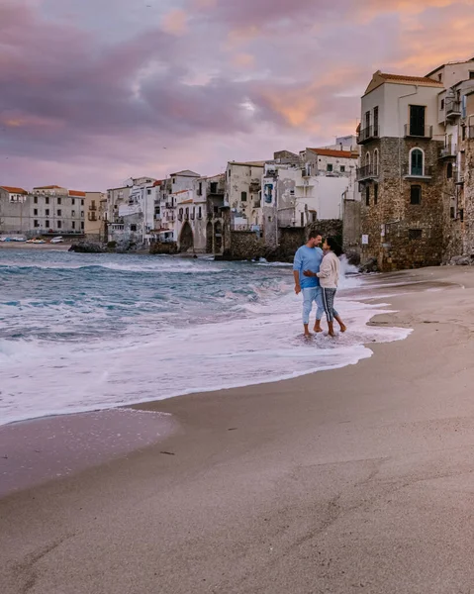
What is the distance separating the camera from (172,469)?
148 inches

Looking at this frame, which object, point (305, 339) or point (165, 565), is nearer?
point (165, 565)

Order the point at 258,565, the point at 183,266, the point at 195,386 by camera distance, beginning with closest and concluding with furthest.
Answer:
the point at 258,565 → the point at 195,386 → the point at 183,266

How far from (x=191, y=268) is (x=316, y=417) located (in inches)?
1906

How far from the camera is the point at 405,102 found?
3691 centimetres

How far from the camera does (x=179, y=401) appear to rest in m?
5.68

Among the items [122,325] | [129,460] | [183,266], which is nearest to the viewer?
[129,460]

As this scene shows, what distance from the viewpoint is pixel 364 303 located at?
15812 millimetres

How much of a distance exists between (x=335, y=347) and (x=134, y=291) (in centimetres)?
1756

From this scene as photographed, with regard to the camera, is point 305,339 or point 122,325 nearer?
point 305,339

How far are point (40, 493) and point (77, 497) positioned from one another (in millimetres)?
259

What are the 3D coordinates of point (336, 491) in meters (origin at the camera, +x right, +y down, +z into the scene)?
(0.56, 1.10, 3.26)

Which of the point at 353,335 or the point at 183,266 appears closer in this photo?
the point at 353,335

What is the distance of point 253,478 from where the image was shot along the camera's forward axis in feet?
11.6

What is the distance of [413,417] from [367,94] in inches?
1487

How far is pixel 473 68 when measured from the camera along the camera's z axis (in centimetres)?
3828

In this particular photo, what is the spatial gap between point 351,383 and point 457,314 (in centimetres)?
589

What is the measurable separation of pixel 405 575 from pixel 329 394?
3271 mm

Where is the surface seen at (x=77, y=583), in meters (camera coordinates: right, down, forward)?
(-0.68, 1.22, 2.46)

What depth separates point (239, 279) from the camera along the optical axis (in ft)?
116

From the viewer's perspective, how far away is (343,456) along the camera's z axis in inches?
151

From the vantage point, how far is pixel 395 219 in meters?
37.3

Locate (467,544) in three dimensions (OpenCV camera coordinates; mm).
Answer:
(1044, 1118, 2617)
